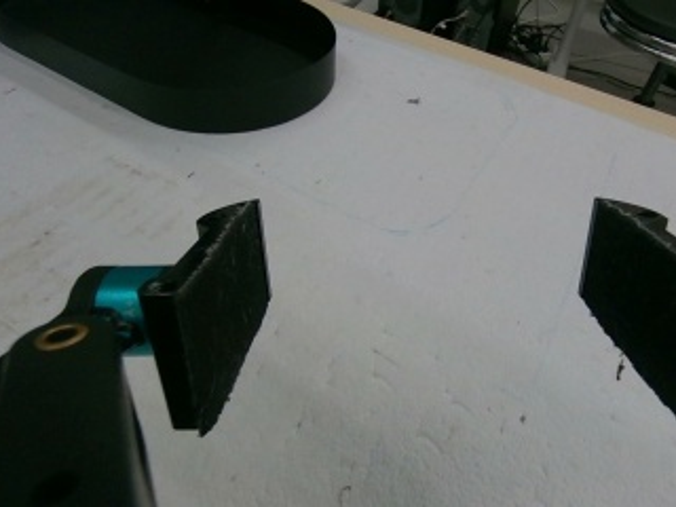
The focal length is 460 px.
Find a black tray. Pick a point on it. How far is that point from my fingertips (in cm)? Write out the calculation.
Where the fingertips would meet: at (424, 280), depth ≈ 11.2 cm
Black tray: at (218, 66), depth ≈ 33.9 cm
Ahead = object depth − fingertip depth = 33.9 − 11.2 = 22.7 cm
Right of the fingertips ≈ -13.4 cm
Down from the fingertips ≈ -14.5 cm
Total distance = √(ahead² + right² + down²) = √(22.7² + (-13.4)² + (-14.5)²) = 30.1 cm
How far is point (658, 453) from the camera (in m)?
0.173
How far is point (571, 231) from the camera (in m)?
0.252
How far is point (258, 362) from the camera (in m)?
0.184
